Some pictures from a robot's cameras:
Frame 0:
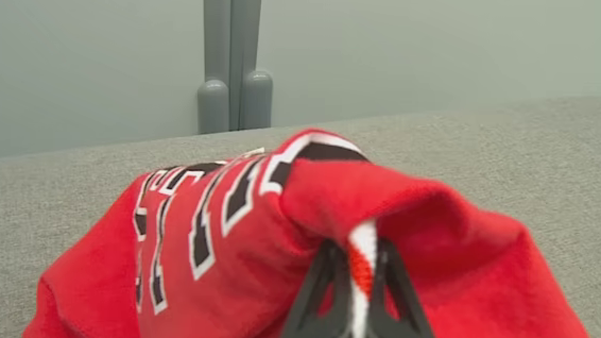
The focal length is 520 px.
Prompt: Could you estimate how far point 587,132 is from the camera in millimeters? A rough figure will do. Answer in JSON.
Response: {"answer_mm": 410}

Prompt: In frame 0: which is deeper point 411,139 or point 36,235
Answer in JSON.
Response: {"answer": "point 411,139"}

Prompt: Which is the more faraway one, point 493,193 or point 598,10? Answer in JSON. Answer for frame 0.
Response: {"answer": "point 598,10"}

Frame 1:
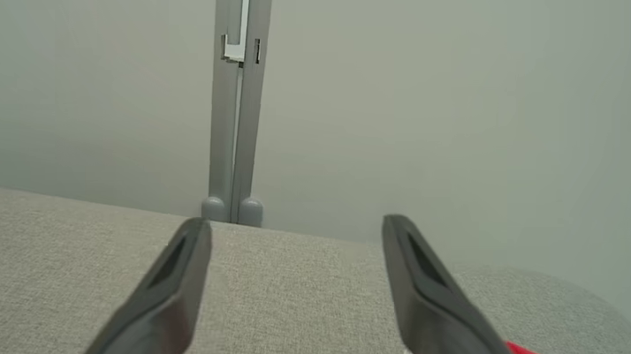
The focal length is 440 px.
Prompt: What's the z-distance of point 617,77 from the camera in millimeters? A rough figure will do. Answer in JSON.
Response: {"answer_mm": 556}

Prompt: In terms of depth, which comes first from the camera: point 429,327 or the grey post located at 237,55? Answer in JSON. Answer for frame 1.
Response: {"answer": "point 429,327"}

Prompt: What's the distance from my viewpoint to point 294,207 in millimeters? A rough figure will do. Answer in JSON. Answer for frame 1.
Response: {"answer_mm": 622}

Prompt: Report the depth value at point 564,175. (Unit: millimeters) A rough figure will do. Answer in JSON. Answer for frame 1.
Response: {"answer_mm": 618}

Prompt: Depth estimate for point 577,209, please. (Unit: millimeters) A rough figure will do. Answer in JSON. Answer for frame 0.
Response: {"answer_mm": 328}

